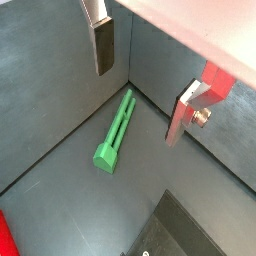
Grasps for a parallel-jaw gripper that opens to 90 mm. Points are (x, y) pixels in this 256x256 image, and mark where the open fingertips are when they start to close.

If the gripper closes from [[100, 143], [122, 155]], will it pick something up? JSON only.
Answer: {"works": true}

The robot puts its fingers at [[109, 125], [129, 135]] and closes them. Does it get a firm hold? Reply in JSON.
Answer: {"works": true}

